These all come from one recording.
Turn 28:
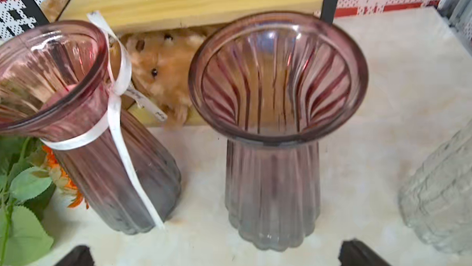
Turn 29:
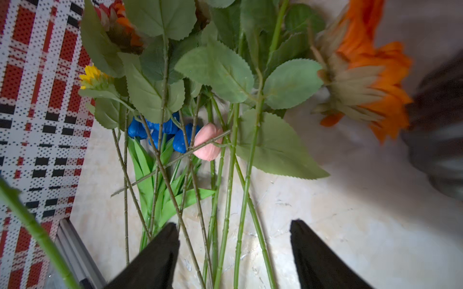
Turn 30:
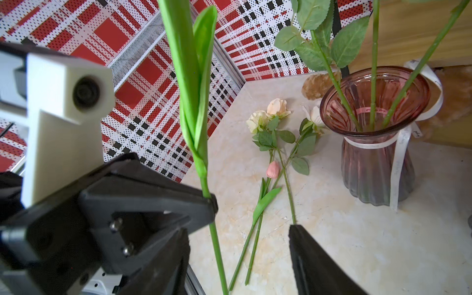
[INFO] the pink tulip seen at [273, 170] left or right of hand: right
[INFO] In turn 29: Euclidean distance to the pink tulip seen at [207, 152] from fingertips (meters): 0.112
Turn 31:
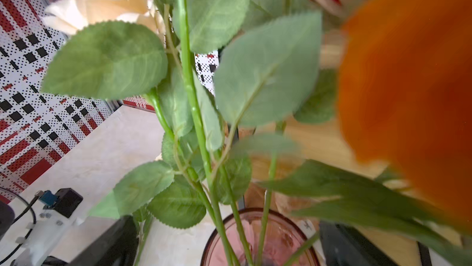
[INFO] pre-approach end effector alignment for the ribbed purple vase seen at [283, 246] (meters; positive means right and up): (+0.051, -0.099)
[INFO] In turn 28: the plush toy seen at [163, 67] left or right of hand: left
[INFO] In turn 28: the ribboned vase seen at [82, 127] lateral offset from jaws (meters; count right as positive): -0.097
